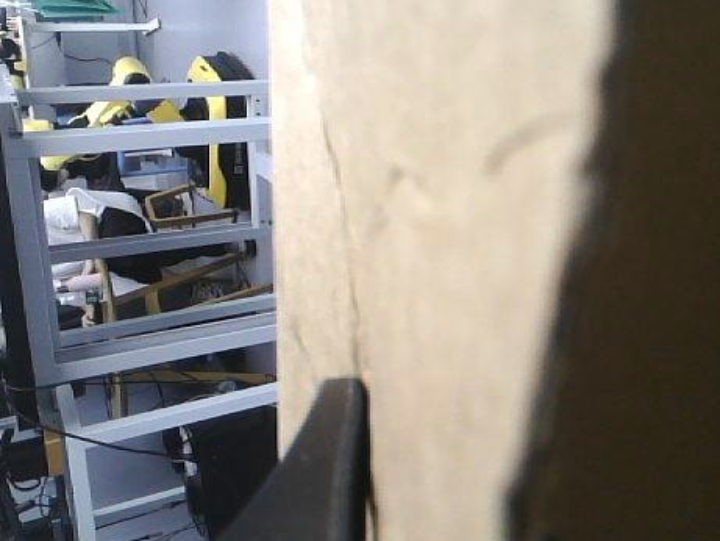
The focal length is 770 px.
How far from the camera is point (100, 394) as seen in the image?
9.676ft

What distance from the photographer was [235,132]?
2.155 meters

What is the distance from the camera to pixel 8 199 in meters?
1.870

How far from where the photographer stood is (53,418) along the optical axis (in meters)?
2.606

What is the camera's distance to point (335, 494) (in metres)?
0.084

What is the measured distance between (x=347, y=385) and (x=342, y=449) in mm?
20

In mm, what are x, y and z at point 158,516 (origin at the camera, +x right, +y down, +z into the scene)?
(-839, 1025, 3312)

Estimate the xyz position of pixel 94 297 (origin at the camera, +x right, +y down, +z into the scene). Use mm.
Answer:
(-1158, 117, 3410)

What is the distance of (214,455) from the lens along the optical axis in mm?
2849

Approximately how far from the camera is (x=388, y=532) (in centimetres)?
9.6

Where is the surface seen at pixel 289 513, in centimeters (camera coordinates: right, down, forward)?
(-0.7, 2.5, 8.1)

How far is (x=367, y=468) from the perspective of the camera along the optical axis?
0.324 feet

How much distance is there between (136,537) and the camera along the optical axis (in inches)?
128.53

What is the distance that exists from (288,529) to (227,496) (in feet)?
9.783
